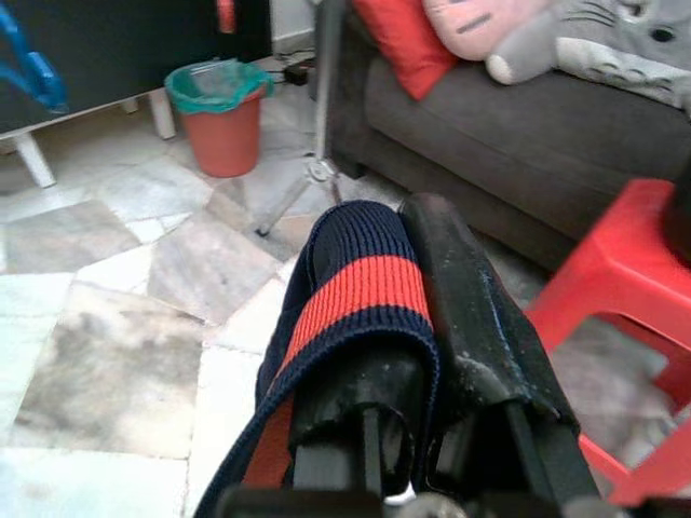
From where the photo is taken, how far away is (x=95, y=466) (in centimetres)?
73.0

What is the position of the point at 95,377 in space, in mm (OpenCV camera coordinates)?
(-483, 237, 839)

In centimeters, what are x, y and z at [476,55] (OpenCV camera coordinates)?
(27.1, -41.1, 89.7)

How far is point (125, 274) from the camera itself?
1.01m

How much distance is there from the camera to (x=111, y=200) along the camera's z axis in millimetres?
1191

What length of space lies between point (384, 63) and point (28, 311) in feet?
3.16

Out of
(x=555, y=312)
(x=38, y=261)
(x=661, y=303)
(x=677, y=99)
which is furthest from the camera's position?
(x=38, y=261)

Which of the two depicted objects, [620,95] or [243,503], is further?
[620,95]

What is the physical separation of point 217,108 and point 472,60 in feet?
2.04

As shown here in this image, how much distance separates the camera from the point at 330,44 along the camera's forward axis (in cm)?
70.1

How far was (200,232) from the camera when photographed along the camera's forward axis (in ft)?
3.71

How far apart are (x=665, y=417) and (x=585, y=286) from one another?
52.5 cm

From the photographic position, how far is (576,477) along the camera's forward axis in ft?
0.23

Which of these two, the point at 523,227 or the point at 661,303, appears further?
the point at 523,227

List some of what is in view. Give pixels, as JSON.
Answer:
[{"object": "dark striped cloth", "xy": [363, 285]}]

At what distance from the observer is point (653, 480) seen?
0.64 meters

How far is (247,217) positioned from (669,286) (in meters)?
0.94

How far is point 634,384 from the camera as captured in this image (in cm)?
90.9
